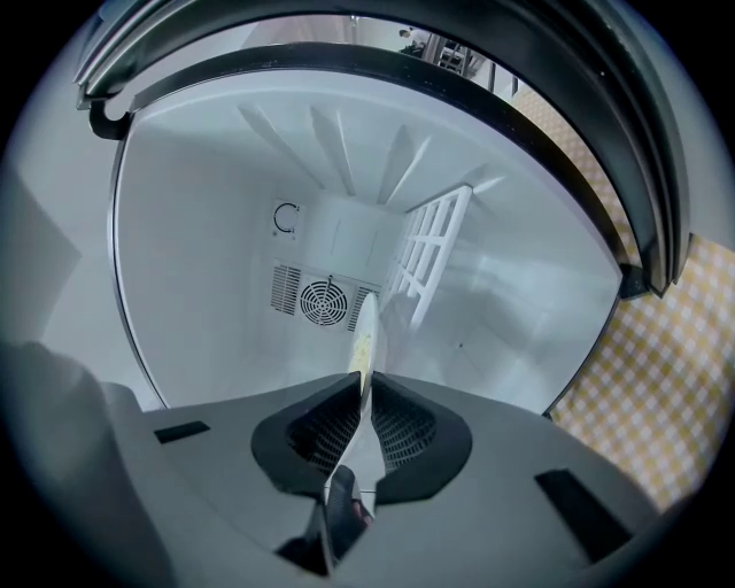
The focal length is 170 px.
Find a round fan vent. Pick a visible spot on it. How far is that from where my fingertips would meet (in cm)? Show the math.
Where the fingertips would meet: pixel (357, 370), depth ≈ 10.7 cm
Round fan vent: pixel (325, 300), depth ≈ 28.4 cm
Ahead = object depth − fingertip depth = 28.4 − 10.7 = 17.7 cm
Right of the fingertips ≈ -6.4 cm
Down from the fingertips ≈ -3.5 cm
Total distance = √(ahead² + right² + down²) = √(17.7² + (-6.4)² + (-3.5)²) = 19.1 cm
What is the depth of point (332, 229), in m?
0.25
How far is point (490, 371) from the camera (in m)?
0.20
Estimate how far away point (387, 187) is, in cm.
14.2
